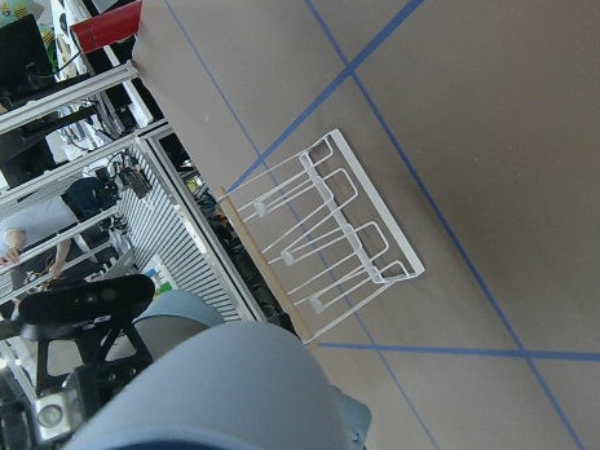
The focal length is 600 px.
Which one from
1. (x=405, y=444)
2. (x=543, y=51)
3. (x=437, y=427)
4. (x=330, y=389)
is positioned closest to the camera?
(x=330, y=389)

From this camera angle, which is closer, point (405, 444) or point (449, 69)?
point (449, 69)

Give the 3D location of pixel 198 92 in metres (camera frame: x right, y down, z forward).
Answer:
(-0.202, -0.264, 1.175)

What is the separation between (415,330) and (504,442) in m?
0.196

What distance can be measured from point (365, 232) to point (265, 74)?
0.282 m

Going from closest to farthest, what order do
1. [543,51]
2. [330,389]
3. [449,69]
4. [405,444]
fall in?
[330,389] → [543,51] → [449,69] → [405,444]

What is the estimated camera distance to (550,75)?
0.477 m

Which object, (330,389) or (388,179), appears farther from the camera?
(388,179)

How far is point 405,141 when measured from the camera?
2.255 ft

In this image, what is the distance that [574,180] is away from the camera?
0.513 metres

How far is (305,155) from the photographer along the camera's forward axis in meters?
0.919

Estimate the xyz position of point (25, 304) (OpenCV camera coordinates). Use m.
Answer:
(-0.165, 0.048, 0.363)

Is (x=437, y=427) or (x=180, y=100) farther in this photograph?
(x=180, y=100)

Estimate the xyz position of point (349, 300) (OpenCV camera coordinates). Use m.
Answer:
(0.088, 0.133, 1.061)

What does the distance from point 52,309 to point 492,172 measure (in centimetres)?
42.4

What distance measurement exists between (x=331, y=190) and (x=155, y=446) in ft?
2.496

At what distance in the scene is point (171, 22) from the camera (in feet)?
3.611

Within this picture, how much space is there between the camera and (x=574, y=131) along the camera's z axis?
0.486 metres

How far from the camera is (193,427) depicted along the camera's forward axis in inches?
4.72

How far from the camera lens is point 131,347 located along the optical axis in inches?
16.57

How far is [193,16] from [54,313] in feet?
2.475

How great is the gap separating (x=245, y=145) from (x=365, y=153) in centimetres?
39.6

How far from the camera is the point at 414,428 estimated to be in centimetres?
113.3
